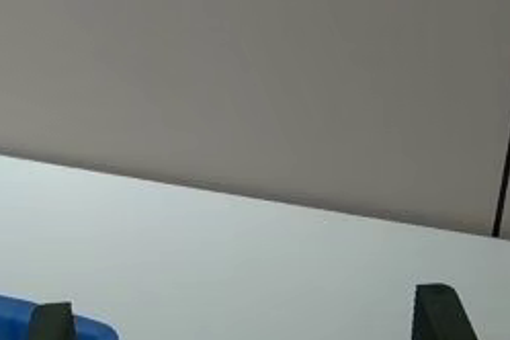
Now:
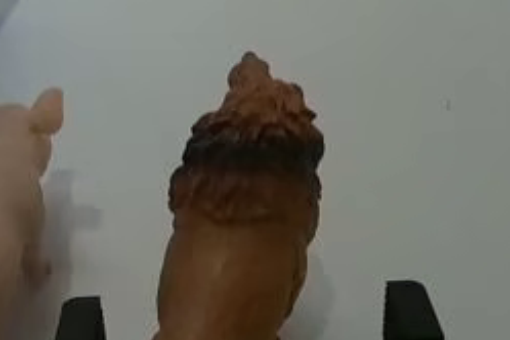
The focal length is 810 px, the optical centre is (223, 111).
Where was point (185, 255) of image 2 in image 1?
out of view
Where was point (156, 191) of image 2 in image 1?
out of view
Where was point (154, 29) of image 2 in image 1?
out of view
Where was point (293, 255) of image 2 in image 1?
out of view
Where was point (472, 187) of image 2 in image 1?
out of view
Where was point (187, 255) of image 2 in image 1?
out of view
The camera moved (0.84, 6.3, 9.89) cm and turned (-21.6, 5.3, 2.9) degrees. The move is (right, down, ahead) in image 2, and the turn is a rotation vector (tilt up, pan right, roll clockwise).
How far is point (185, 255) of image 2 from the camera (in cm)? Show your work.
Same point in image 1: out of view, so can't triangulate
Estimated depth ≈ 17.0 cm
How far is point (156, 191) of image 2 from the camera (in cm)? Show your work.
Same point in image 1: out of view, so can't triangulate
Estimated depth ≈ 25.2 cm
